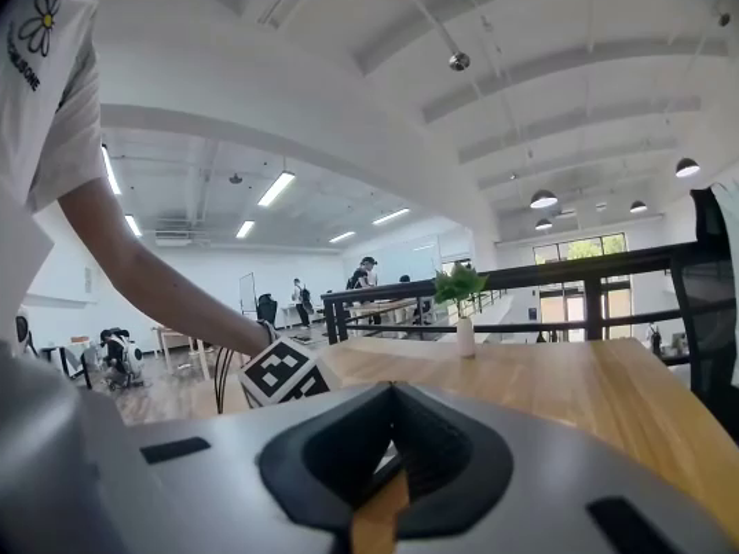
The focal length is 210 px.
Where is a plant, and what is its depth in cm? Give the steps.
Pixel: (458, 286)
Opposite edges: (447, 301), (467, 268)
Apparent size = √((467 - 447)² + (301 - 268)²) = 39 px
Physical size ≈ 11.2 cm
Depth = focal length · physical size / apparent size = 210 · 11.2 / 39 = 60.3 cm
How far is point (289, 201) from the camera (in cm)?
440.9
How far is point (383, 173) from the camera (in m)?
2.026
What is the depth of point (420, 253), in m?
5.359
